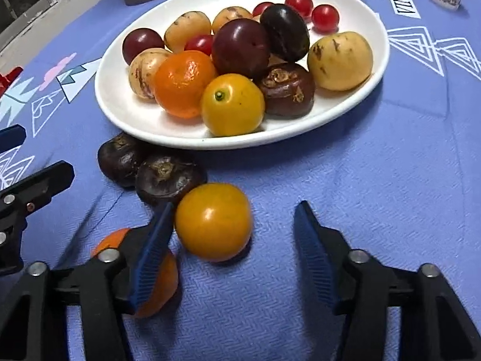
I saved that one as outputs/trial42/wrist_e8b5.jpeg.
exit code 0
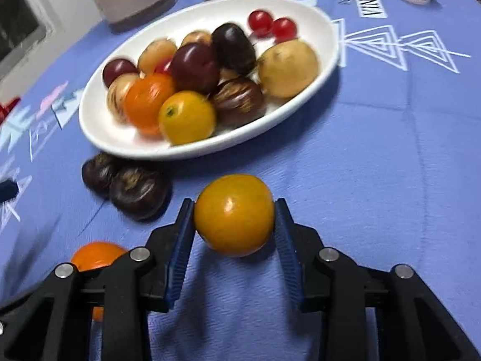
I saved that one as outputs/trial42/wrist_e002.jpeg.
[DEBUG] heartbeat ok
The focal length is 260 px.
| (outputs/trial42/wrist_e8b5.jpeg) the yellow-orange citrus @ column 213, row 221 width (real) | 1.5 inches. |
